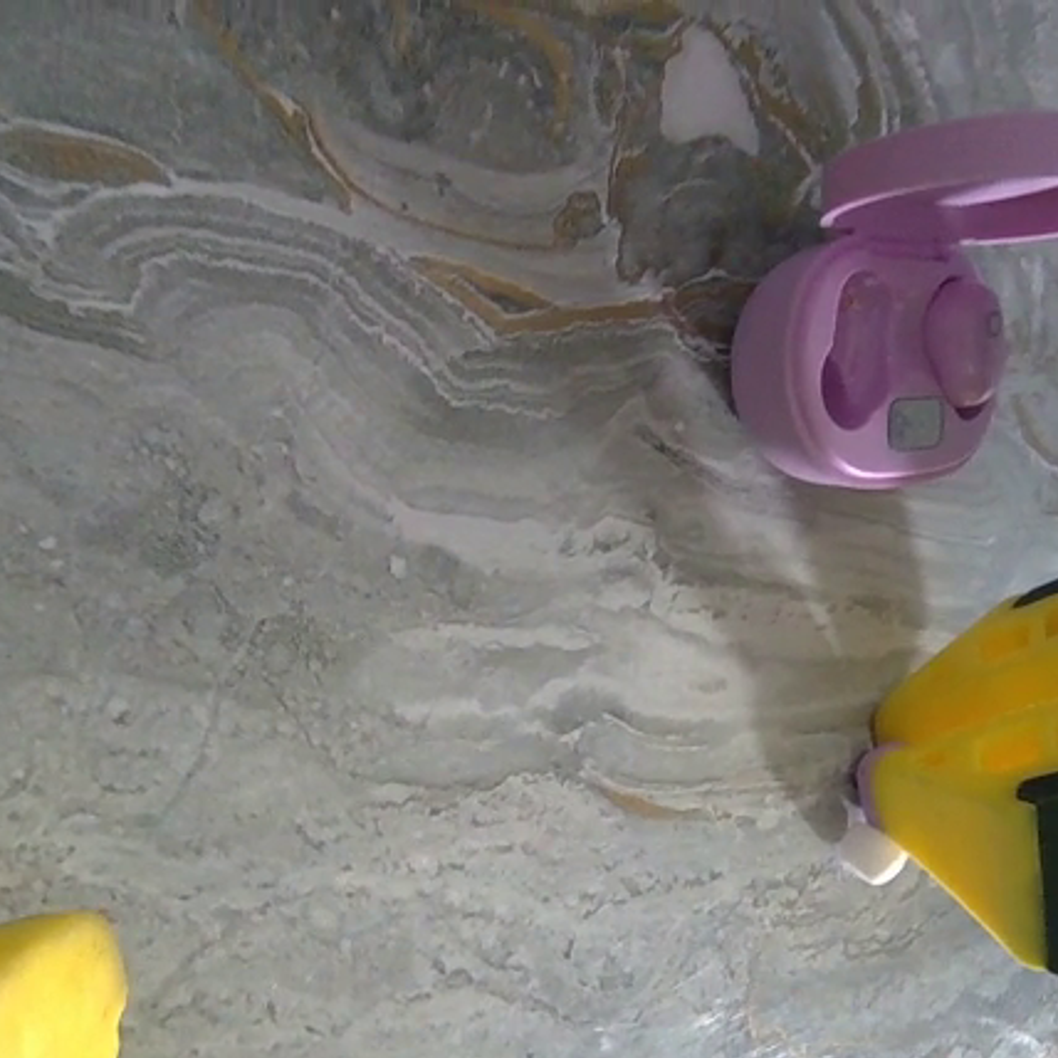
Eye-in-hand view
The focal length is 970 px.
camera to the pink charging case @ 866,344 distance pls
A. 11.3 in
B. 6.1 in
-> B
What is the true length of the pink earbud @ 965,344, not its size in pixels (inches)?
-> 0.9 in
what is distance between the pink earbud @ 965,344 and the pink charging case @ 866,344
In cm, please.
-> 2.0 cm
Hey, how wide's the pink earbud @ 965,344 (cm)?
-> 1.4 cm
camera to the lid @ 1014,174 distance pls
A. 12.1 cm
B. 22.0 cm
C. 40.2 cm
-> A
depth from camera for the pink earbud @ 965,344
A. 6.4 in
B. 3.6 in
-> A
